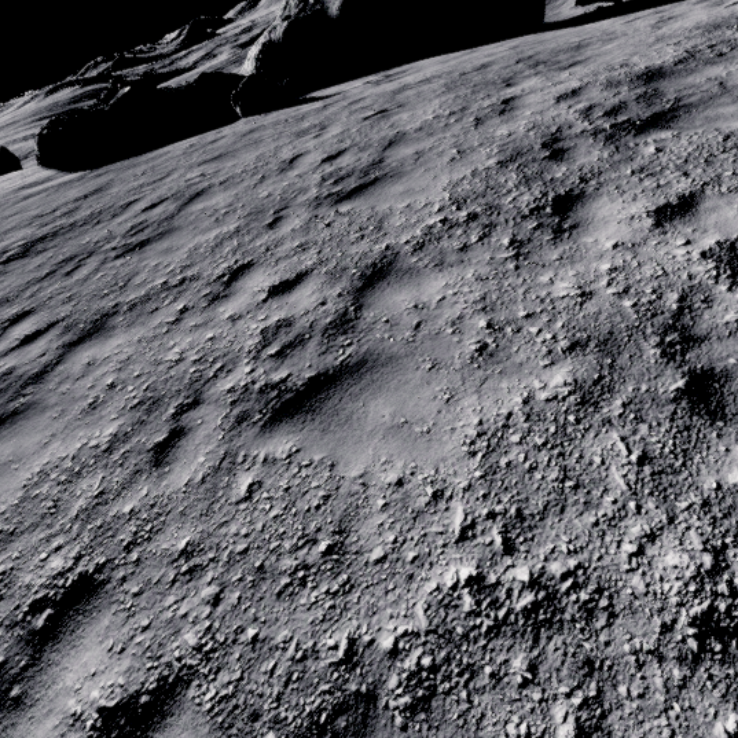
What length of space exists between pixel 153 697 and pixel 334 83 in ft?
67.9

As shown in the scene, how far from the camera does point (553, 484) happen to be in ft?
9.10

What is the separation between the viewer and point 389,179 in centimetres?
666

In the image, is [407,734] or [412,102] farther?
[412,102]

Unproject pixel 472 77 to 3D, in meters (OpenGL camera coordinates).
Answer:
(2.35, 6.70, -9.81)

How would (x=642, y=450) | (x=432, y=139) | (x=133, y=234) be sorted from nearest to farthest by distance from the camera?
1. (x=642, y=450)
2. (x=432, y=139)
3. (x=133, y=234)

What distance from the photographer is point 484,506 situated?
9.17 ft

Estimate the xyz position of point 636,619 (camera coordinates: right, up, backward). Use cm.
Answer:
(127, -118, -223)

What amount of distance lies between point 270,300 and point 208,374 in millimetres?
1208

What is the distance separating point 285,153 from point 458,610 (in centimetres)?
932

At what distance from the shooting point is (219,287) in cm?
575

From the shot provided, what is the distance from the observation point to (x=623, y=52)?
27.4 feet

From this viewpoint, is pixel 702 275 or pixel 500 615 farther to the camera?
pixel 702 275

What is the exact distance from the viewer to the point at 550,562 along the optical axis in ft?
8.17

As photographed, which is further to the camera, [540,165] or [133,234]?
[133,234]

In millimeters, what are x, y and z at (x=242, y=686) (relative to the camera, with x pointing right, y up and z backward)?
(-697, -1723, -2480)

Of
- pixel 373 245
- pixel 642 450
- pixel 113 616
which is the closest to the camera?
pixel 642 450

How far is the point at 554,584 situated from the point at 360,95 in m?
12.5

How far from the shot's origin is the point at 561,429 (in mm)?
3005

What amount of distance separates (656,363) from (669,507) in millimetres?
1076

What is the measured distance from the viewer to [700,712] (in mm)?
1974

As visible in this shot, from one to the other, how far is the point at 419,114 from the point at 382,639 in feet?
29.4

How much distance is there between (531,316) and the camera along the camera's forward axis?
3791 mm
